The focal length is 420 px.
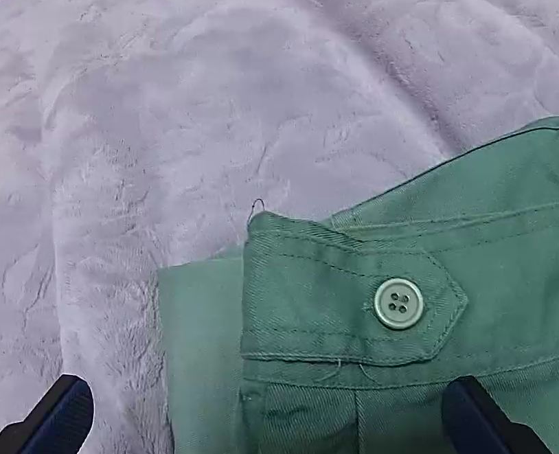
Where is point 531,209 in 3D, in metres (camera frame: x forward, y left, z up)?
(0.133, -0.089, 0.008)

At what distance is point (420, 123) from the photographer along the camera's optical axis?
0.170 meters

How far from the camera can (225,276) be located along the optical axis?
0.151m

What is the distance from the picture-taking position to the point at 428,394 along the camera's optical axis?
0.381ft

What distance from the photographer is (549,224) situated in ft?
0.426

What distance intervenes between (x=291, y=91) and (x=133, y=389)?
0.143m

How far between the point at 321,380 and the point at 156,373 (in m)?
0.064

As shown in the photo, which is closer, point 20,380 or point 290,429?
point 290,429

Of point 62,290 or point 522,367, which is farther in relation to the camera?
point 62,290

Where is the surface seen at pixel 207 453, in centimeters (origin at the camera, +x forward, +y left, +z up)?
(12.5, 2.4, -7.4)

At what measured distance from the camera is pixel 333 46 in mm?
196

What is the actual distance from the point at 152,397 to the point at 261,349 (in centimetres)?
5.3

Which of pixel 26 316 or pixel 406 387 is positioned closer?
pixel 406 387

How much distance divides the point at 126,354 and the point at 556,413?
0.156m

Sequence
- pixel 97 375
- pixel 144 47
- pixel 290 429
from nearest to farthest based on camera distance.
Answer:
pixel 290 429 → pixel 97 375 → pixel 144 47

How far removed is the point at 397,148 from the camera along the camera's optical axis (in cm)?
16.7

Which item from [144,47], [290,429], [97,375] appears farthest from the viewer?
[144,47]

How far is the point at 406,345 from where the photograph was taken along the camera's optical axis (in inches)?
4.77

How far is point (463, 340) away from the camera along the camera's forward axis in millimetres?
120

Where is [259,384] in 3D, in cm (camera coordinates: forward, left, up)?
(11.7, 0.6, -4.5)

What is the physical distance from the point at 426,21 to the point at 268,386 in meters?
0.184

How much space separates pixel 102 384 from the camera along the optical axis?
14.9cm

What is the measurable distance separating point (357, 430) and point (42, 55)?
31.4 cm
